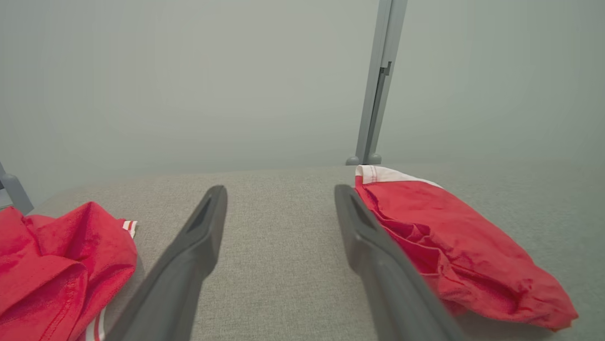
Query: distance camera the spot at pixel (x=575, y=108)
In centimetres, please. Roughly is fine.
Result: 87
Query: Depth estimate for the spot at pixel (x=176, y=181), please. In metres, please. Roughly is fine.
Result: 0.43
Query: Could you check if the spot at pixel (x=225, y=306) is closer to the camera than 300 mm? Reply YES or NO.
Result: YES.
